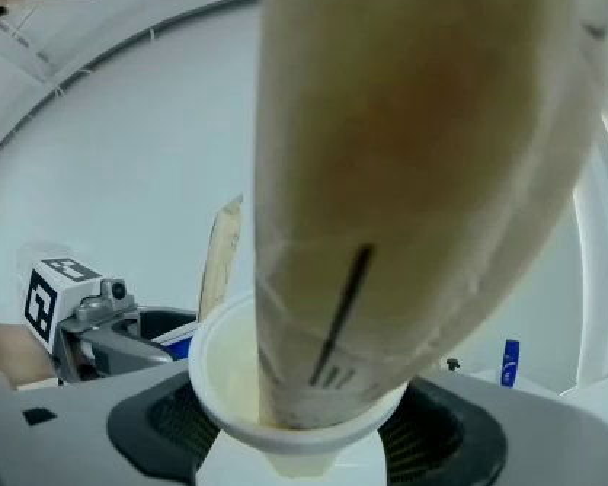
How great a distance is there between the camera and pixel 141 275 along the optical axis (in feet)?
2.371

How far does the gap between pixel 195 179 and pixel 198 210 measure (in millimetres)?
125

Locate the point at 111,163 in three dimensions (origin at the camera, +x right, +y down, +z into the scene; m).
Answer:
(-0.926, -0.388, 0.821)

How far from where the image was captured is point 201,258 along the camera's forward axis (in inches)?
28.04

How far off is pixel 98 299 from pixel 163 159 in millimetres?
847

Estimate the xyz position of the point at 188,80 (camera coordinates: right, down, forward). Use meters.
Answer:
(-0.555, -0.788, 0.849)

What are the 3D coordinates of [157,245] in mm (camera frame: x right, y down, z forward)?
(-550, 7, 736)

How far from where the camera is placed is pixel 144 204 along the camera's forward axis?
768mm

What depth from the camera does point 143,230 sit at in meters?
0.751

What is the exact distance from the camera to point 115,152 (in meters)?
0.829

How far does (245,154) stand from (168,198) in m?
0.344

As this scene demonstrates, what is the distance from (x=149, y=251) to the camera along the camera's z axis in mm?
736

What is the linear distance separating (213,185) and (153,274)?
40.1 cm

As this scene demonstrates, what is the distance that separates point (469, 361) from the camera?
73.8 centimetres

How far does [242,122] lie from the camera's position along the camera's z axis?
778mm

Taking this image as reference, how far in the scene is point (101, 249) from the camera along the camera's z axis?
0.757 metres

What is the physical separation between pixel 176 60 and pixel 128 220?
90.9 centimetres

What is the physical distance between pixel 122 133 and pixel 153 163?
344 mm
